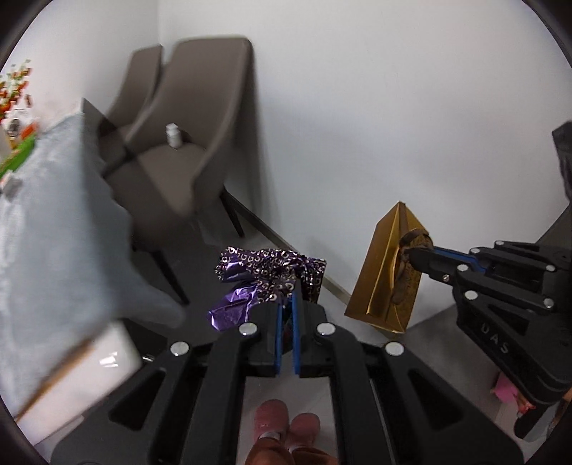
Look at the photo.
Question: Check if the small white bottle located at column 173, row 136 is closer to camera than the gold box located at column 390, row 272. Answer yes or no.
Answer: No

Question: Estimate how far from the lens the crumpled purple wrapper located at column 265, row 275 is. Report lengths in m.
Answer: Approx. 0.134m

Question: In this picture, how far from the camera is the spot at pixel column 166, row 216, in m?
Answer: Approx. 0.552m

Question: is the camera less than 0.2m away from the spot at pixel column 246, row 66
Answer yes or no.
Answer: No

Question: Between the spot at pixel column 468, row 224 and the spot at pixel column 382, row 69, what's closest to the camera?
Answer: The spot at pixel column 382, row 69

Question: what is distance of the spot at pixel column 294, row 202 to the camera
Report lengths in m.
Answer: Approx. 0.776m

